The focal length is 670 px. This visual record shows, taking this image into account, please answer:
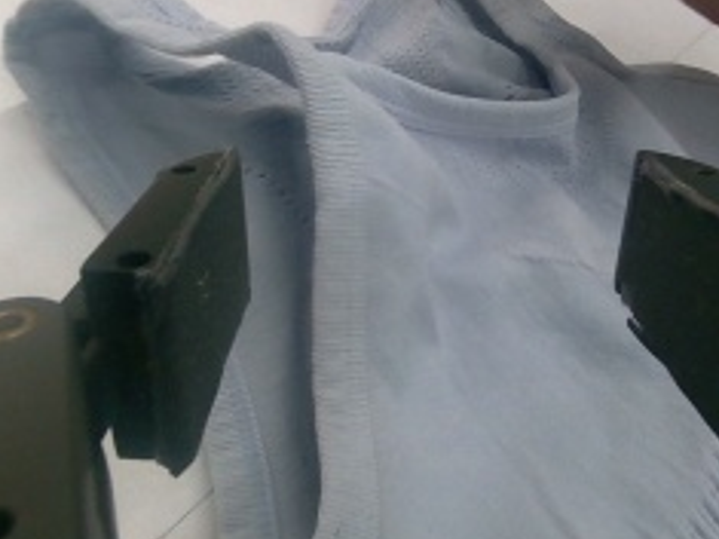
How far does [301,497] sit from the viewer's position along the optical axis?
0.559ft

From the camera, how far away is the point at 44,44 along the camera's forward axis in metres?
0.206

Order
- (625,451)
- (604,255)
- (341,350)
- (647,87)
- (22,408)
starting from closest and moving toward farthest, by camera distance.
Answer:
(22,408)
(341,350)
(625,451)
(604,255)
(647,87)

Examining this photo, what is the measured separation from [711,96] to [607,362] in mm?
159

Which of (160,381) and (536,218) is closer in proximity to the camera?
(160,381)

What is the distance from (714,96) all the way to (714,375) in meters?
0.260

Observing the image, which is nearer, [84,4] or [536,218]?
[84,4]

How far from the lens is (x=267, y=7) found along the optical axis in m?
0.278

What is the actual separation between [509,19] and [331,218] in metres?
0.159

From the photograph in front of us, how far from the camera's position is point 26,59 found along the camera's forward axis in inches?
8.18

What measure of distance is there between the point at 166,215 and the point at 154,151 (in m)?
0.128

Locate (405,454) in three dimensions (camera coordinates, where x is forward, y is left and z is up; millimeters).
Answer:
(180, -13, -50)

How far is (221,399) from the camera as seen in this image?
0.177m

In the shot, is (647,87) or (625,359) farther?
(647,87)

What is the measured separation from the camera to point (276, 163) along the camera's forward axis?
0.683 feet

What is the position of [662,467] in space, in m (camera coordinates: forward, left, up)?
(0.206, -0.096, -0.063)

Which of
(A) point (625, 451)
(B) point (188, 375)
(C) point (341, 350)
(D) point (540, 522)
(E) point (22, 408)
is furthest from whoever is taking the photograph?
(A) point (625, 451)

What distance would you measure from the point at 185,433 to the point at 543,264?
168 mm

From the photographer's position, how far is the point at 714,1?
238mm

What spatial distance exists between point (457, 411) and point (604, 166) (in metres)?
0.129

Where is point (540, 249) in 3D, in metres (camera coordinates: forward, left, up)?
(0.235, -0.065, 0.007)

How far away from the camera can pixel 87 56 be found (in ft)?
0.685

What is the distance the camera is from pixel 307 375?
0.187 metres
